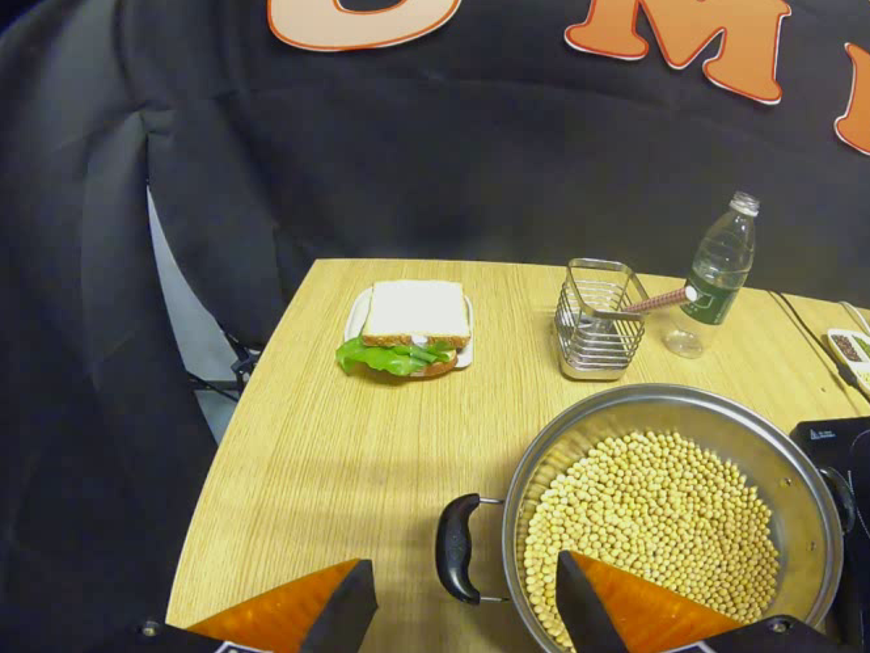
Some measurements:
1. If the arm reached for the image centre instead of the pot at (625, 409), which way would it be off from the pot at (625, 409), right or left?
left
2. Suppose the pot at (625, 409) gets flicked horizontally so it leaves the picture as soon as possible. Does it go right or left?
right
